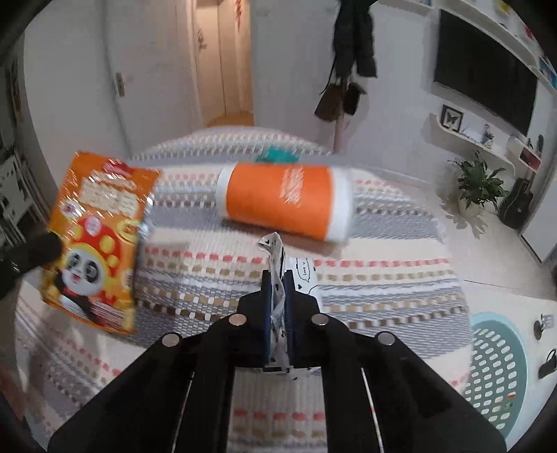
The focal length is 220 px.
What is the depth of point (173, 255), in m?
0.180
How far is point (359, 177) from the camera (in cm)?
26.7
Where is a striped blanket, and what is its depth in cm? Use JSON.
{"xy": [393, 279], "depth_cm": 16.6}
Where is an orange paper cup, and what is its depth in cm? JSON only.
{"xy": [306, 200], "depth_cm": 16.5}
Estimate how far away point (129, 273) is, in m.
0.086
